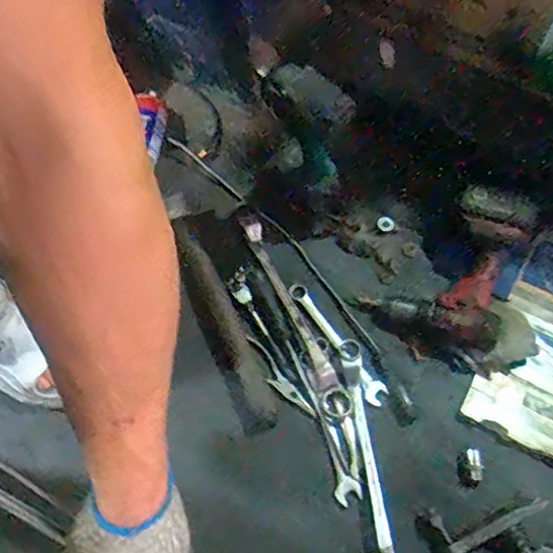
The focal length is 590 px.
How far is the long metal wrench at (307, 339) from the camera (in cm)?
87.6
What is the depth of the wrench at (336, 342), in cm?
86.6
